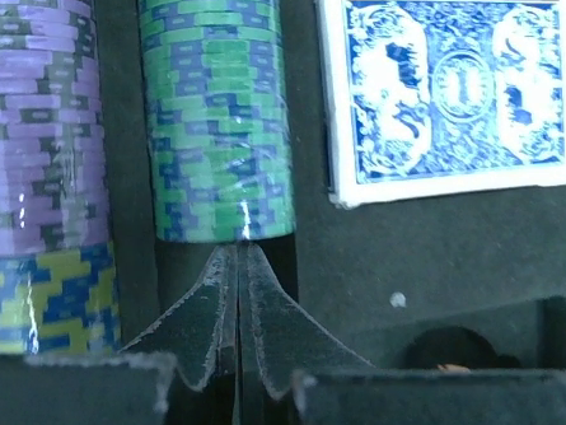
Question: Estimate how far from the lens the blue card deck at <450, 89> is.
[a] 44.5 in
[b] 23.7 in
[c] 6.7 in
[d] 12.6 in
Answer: [c]

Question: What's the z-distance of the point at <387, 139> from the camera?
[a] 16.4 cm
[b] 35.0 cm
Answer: [a]

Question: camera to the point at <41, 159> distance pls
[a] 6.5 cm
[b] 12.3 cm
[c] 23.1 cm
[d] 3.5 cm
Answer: [b]

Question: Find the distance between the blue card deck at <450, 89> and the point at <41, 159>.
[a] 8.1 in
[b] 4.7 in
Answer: [b]

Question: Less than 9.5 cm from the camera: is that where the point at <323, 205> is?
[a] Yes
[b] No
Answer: [b]

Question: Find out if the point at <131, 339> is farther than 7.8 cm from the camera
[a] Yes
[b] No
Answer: [a]

